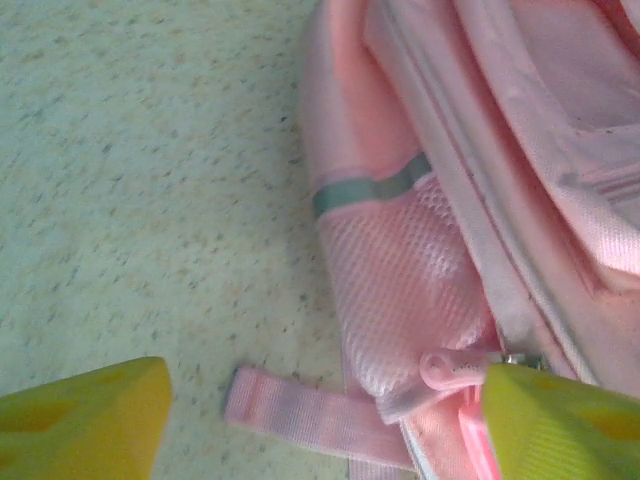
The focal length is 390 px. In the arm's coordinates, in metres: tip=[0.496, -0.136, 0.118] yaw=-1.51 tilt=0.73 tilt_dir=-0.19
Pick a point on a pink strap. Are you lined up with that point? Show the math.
Pink strap: pixel (300, 405)
Spot straight below the gripper: (282, 356)
Error right in the picture ≈ 0.010 m
Error up in the picture ≈ -0.023 m
Picture right, in the arm's axes = (cos(yaw), sin(yaw)) = (cos(-1.51), sin(-1.51)) = (0.061, -0.998)
Picture up, in the arm's axes = (-sin(yaw), cos(yaw)) = (0.998, 0.061)
Move = error right * picture right + error up * picture up = 0.010 * (0.061, -0.998) + (-0.023) * (0.998, 0.061) = (-0.022, -0.011) m
Goal = tip + move = (0.496, -0.136) + (-0.022, -0.011) = (0.474, -0.147) m
Length of the move = sqrt((-0.022)^2 + (-0.011)^2) = 0.025 m
Lined up (within 0.02 m)? 0.025 >= 0.02, so no
